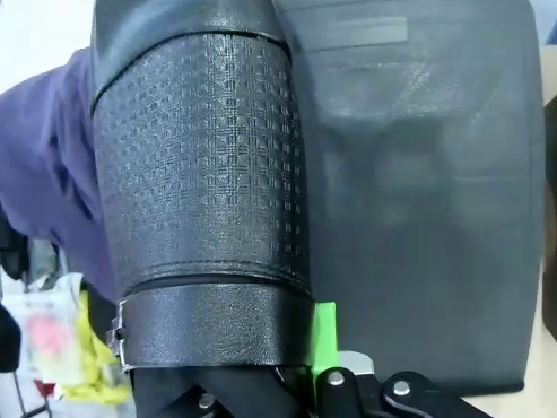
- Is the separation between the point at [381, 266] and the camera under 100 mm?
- no
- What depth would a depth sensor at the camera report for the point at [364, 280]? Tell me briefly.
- 232 mm or so.
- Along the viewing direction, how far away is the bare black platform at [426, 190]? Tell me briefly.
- The depth is 212 mm.
